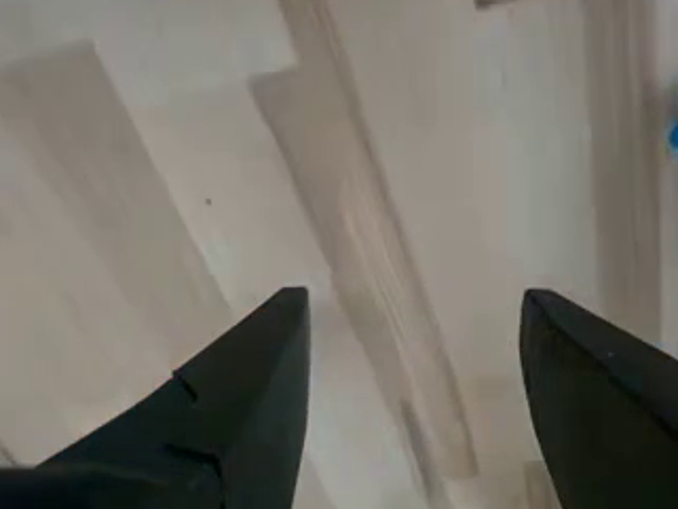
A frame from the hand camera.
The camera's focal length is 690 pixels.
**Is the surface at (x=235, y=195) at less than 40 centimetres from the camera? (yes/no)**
Yes

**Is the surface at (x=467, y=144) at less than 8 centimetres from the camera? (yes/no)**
No

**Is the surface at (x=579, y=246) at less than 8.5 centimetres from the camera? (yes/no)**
No

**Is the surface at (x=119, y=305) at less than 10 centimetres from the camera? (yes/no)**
No

